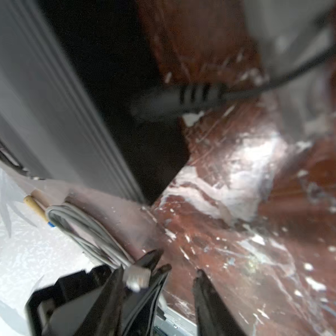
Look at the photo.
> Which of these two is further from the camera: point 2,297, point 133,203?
Point 2,297
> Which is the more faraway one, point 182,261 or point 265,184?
Point 182,261
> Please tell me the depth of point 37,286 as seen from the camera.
59.6 centimetres
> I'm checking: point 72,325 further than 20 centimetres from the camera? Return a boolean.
False
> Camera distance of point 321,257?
7.5 centimetres
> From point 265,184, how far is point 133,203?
9.8 centimetres
